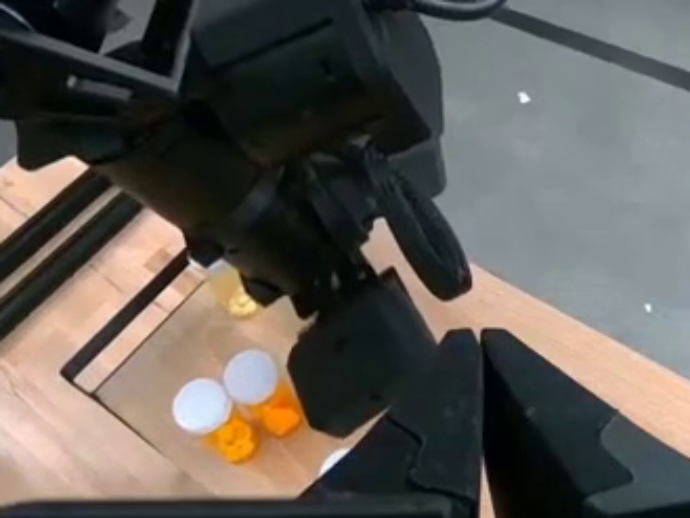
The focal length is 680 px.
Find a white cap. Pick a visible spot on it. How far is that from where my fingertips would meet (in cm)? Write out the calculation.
Where the fingertips would meet: at (489, 355), depth ≈ 10.9 cm
White cap: at (202, 407), depth ≈ 32.4 cm
Ahead = object depth - fingertip depth = 32.4 - 10.9 = 21.5 cm
Right of the fingertips ≈ -11.6 cm
Down from the fingertips ≈ 6.2 cm
Distance = √(ahead² + right² + down²) = √(21.5² + (-11.6)² + 6.2²) = 25.2 cm
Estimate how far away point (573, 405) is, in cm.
7.7
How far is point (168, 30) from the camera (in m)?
0.237
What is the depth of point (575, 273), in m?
1.567
